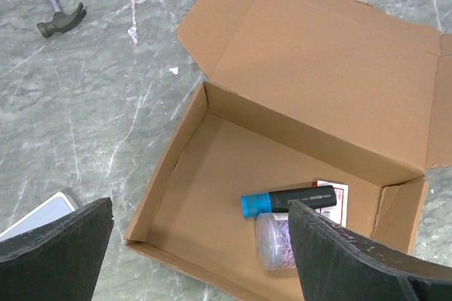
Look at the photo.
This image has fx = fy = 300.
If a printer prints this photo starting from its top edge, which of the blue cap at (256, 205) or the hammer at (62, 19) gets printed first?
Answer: the hammer
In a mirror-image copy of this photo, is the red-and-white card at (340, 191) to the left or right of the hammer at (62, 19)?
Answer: left
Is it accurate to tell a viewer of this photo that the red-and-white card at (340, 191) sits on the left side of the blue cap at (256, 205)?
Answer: no
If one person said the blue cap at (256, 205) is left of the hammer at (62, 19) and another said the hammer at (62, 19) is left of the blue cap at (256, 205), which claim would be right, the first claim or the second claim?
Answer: the second claim
